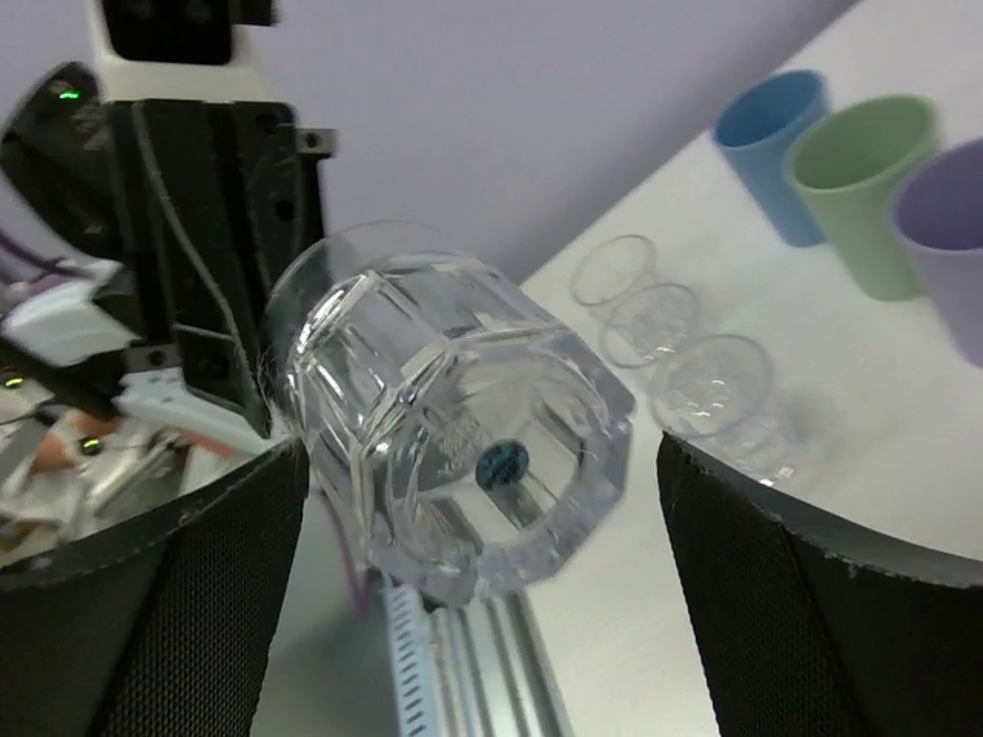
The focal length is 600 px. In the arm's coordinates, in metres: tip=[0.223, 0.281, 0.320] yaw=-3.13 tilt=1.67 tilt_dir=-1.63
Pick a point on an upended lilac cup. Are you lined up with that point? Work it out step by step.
Upended lilac cup: pixel (940, 203)
Going straight down, the gripper lands at: (481, 453)
Offset right in the picture ≈ 0.192 m
Offset up in the picture ≈ 0.227 m
Picture right, in the arm's axes = (cos(yaw), sin(yaw)) = (cos(-3.13), sin(-3.13)) = (-1.000, -0.012)
Picture up, in the arm's axes = (-sin(yaw), cos(yaw)) = (0.012, -1.000)
Move = offset right × picture right + offset up × picture up = 0.192 × (-1.000, -0.012) + 0.227 × (0.012, -1.000) = (-0.189, -0.229) m
Target = tip + move = (0.223, 0.281) + (-0.189, -0.229) = (0.034, 0.052) m
Distance to move = √((-0.189)² + (-0.229)²) = 0.297 m
Lined up (within 0.02 m)? 0.297 ≥ 0.02, so no
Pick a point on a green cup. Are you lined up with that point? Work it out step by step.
Green cup: pixel (851, 160)
Going straight down, the gripper lands at: (481, 453)
Offset right in the picture ≈ 0.180 m
Offset up in the picture ≈ 0.319 m
Picture right, in the arm's axes = (cos(yaw), sin(yaw)) = (cos(-3.13), sin(-3.13)) = (-1.000, -0.012)
Picture up, in the arm's axes = (-sin(yaw), cos(yaw)) = (0.012, -1.000)
Move = offset right × picture right + offset up × picture up = 0.180 × (-1.000, -0.012) + 0.319 × (0.012, -1.000) = (-0.176, -0.321) m
Target = tip + move = (0.223, 0.281) + (-0.176, -0.321) = (0.047, -0.040) m
Distance to move = √((-0.176)² + (-0.321)²) = 0.366 m
Lined up (within 0.02 m)? 0.366 ≥ 0.02, so no
